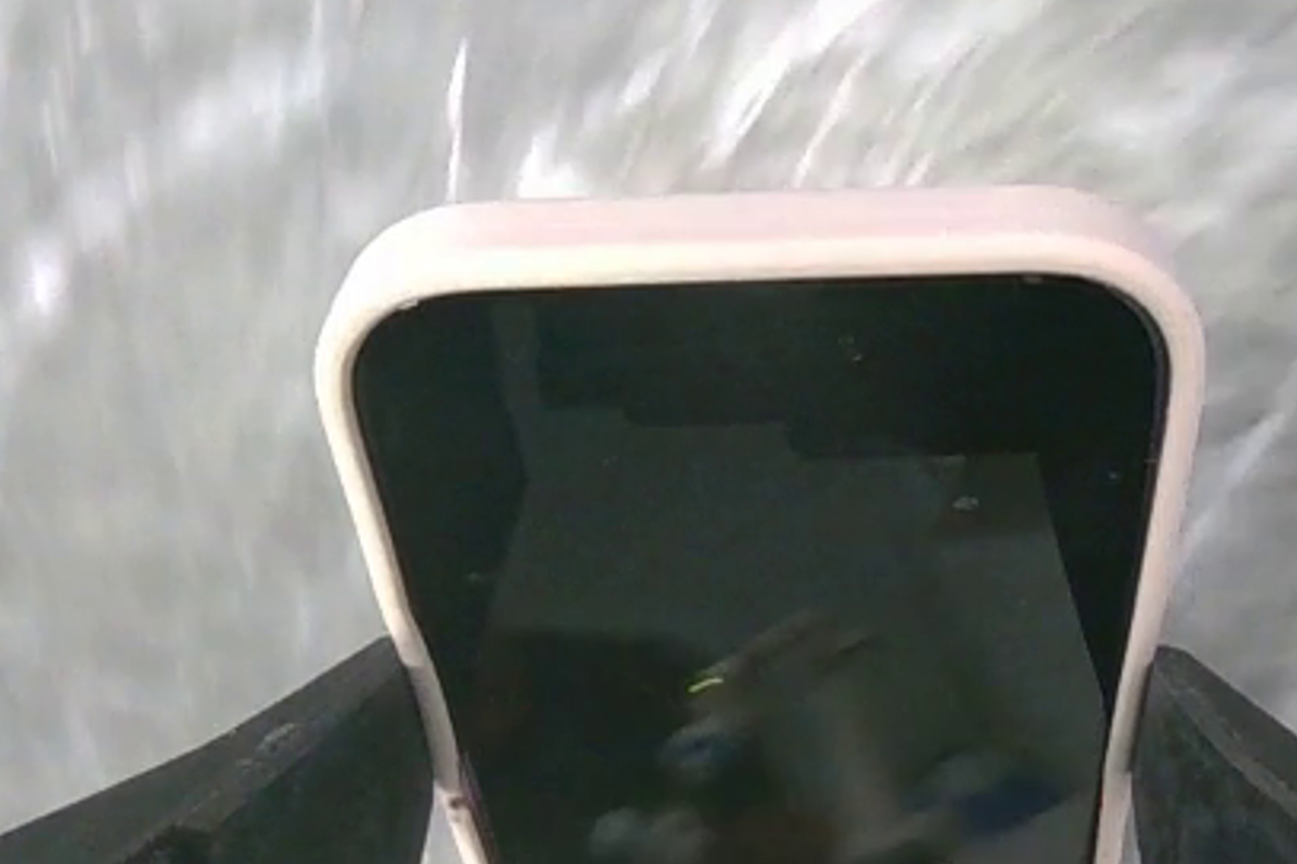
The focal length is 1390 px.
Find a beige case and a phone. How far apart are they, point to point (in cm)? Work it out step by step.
Beige case: pixel (909, 234), depth ~ 10.9 cm
Phone: pixel (760, 435), depth ~ 11.9 cm
Gap across the image ~ 2.0 cm
Depth gap = 11.9 - 10.9 = 1.0 cm
Total distance = sqrt(gap across the image**2 + depth gap**2) = sqrt(2.0**2 + 1.0**2) = 2.2 cm
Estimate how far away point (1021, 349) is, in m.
0.114
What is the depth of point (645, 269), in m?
0.109
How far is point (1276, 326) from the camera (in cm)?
22.7
